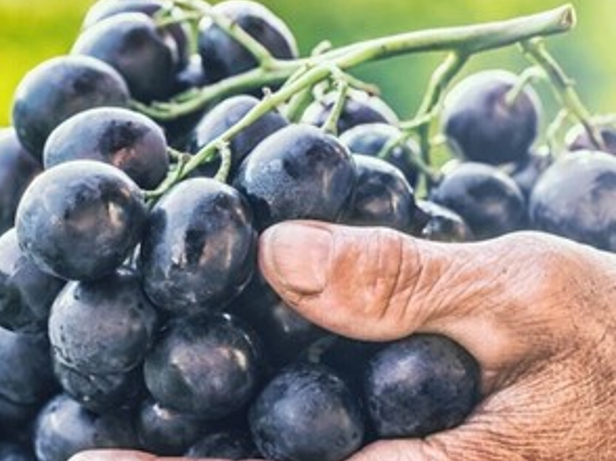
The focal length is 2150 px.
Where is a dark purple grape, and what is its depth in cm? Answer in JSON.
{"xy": [80, 218], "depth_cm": 38.2}
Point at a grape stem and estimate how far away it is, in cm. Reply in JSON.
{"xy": [353, 57], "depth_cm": 41.9}
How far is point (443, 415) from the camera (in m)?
0.407
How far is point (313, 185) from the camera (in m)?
0.393
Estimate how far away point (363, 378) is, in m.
0.405
